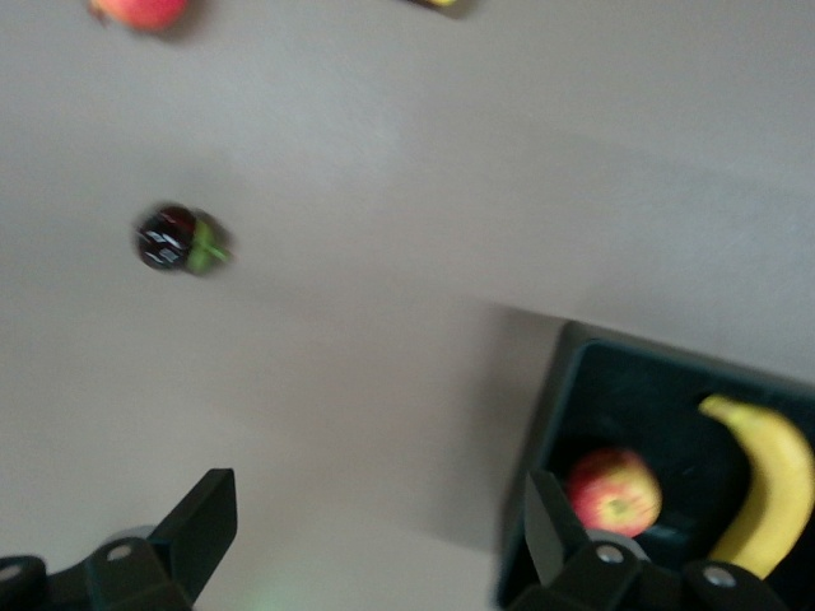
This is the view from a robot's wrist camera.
If the arms must not cross, with one working from the image's left and the other from its right, which object goes to the right arm, the apple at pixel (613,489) or the banana?
=> The banana
If this image were projected onto a thin screen and watched from in front of the screen, would the apple appear to the right or left of the banana?
=> Left
